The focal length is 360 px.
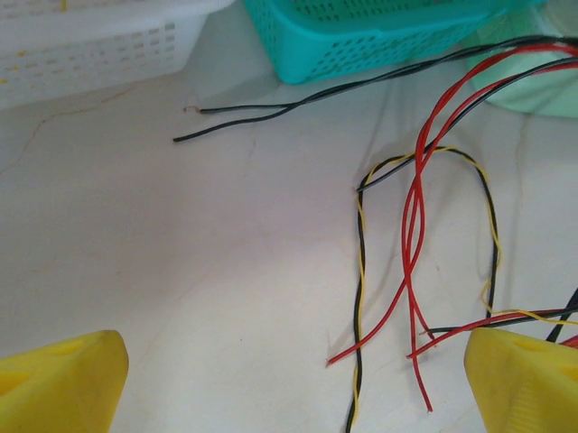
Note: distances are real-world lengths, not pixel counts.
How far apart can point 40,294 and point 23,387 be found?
200mm

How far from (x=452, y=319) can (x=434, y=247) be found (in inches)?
2.40

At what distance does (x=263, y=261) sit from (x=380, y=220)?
0.11m

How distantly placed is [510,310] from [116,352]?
1.060 feet

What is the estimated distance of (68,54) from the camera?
0.645ft

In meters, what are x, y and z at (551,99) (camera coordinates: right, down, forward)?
(0.264, -0.117, 0.354)

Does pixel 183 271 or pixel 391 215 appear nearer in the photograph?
pixel 183 271

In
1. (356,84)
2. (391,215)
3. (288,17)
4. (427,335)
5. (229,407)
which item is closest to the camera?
(288,17)

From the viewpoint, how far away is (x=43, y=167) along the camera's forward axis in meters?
0.25

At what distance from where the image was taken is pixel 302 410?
0.24 metres

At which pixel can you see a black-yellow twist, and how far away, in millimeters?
[360,271], 284 millimeters

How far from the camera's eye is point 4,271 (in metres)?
0.23

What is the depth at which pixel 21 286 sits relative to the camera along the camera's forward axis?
0.749 ft

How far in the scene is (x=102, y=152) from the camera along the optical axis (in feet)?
0.87

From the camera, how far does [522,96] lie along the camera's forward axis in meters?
0.35

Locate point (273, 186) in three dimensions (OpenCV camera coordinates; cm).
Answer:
(-1.3, -2.4, 28.9)

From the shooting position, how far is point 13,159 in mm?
249

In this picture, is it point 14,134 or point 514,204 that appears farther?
point 514,204
